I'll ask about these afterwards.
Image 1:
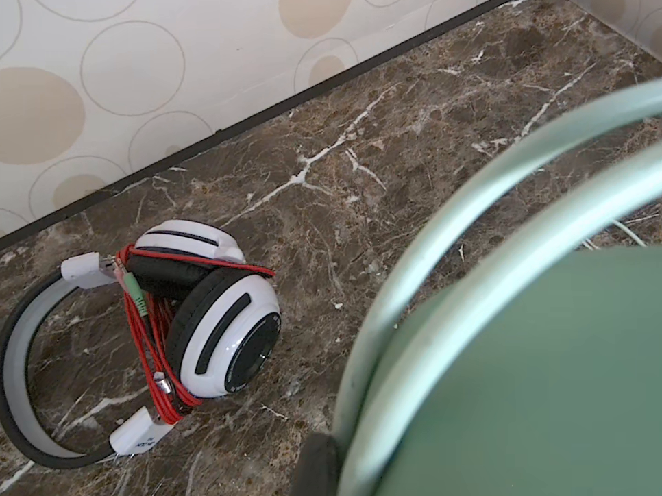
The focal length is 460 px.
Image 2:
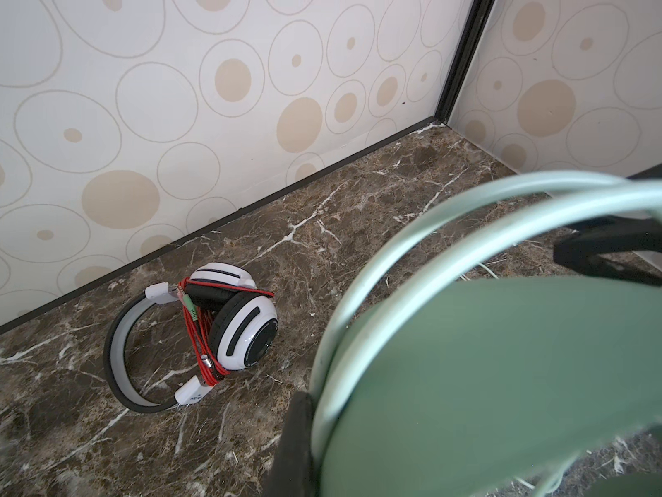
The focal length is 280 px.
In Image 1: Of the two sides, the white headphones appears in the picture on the left.
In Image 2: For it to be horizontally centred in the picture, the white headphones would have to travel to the right.
